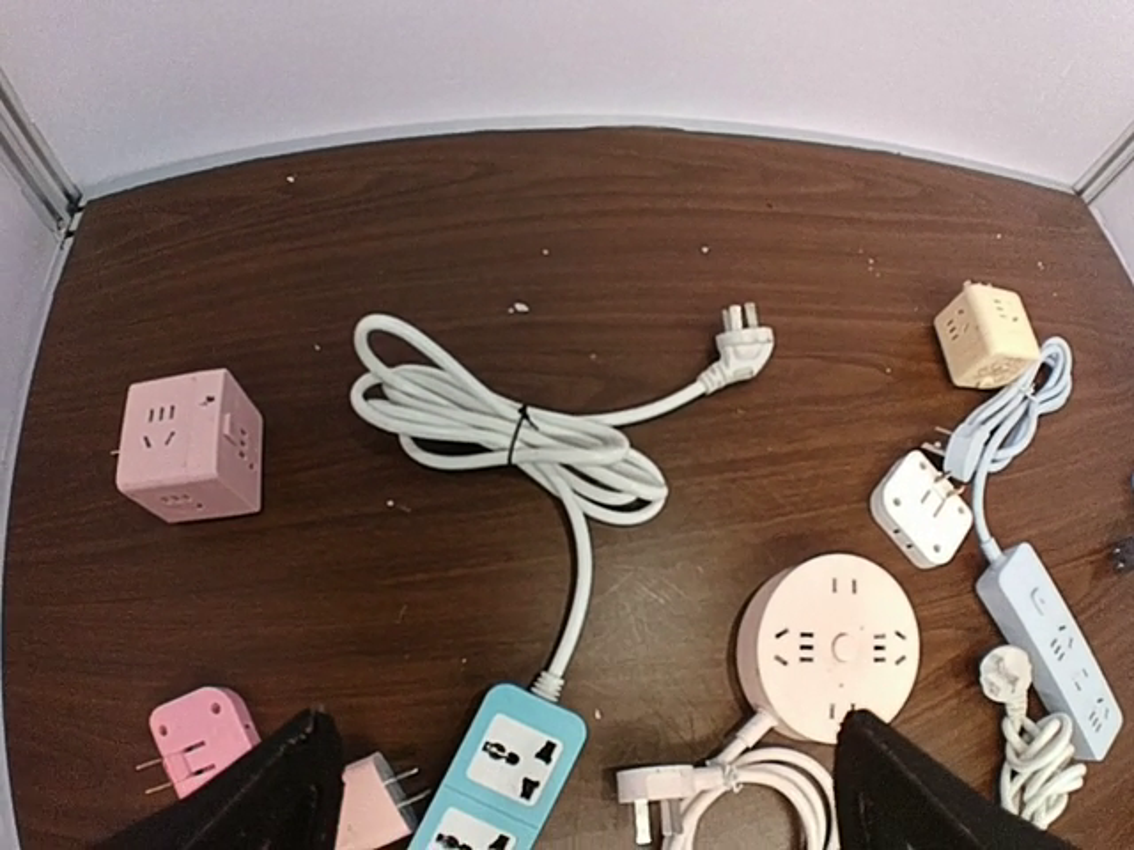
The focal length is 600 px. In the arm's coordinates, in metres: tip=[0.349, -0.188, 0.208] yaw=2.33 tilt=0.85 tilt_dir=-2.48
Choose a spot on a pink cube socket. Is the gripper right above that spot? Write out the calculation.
Pink cube socket: pixel (190, 450)
Spot straight below the gripper: (542, 716)
Offset right in the picture ≈ -0.172 m
Offset up in the picture ≈ 0.102 m
Picture right, in the arm's axes = (cos(yaw), sin(yaw)) = (cos(2.33), sin(2.33)) = (-0.688, 0.725)
Picture up, in the arm's axes = (-sin(yaw), cos(yaw)) = (-0.725, -0.688)
Move = offset right × picture right + offset up × picture up = -0.172 × (-0.688, 0.725) + 0.102 × (-0.725, -0.688) = (0.044, -0.195) m
Target = tip + move = (0.349, -0.188) + (0.044, -0.195) = (0.393, -0.383) m
Length of the move = √(0.044² + (-0.195)²) = 0.200 m
Lined up (within 0.02 m)? 0.200 ≥ 0.02, so no
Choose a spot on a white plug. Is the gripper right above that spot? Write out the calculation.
White plug: pixel (918, 509)
Spot straight below the gripper: (542, 716)
Offset right in the picture ≈ 0.225 m
Offset up in the picture ≈ 0.109 m
Picture right, in the arm's axes = (cos(yaw), sin(yaw)) = (cos(2.33), sin(2.33)) = (-0.688, 0.725)
Picture up, in the arm's axes = (-sin(yaw), cos(yaw)) = (-0.725, -0.688)
Move = offset right × picture right + offset up × picture up = 0.225 × (-0.688, 0.725) + 0.109 × (-0.725, -0.688) = (-0.234, 0.088) m
Target = tip + move = (0.349, -0.188) + (-0.234, 0.088) = (0.115, -0.100) m
Length of the move = √((-0.234)² + 0.088²) = 0.250 m
Lined up (within 0.02 m)? 0.250 ≥ 0.02, so no
